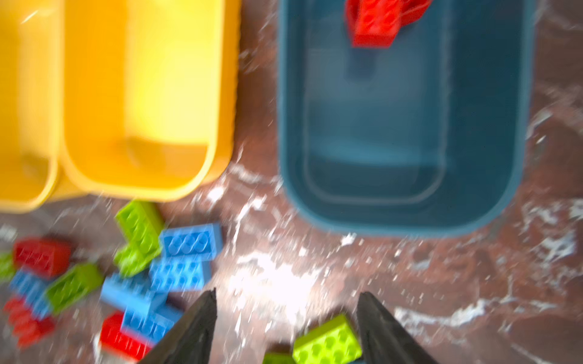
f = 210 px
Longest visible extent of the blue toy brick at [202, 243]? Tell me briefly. 7 centimeters end to end.
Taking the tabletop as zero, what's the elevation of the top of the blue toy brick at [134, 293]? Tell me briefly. Its top is 3 centimeters up.
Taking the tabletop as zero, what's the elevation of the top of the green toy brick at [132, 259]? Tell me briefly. It reaches 2 centimeters.
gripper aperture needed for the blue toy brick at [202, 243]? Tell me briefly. Just about 3 centimeters.
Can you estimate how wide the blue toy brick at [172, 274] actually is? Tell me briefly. I'd say 4 centimeters.
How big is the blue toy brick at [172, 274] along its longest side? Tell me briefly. 7 centimeters.
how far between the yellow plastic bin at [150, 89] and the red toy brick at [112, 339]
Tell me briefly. It comes to 29 centimeters.
